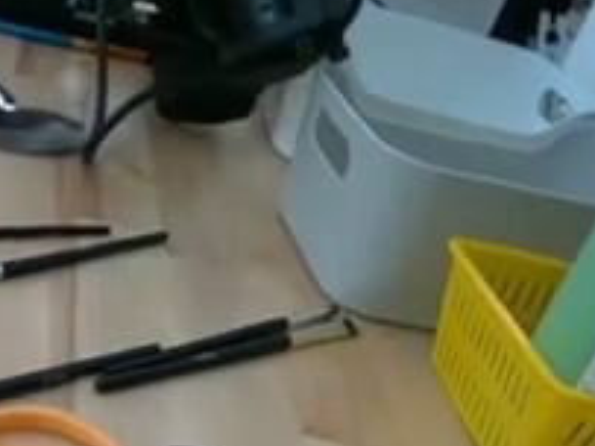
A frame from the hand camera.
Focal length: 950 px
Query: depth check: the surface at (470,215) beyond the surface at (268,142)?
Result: No.
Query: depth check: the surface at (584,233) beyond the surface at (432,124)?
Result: No.
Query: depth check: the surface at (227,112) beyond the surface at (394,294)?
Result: Yes.
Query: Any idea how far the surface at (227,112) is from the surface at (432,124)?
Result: 125 millimeters.
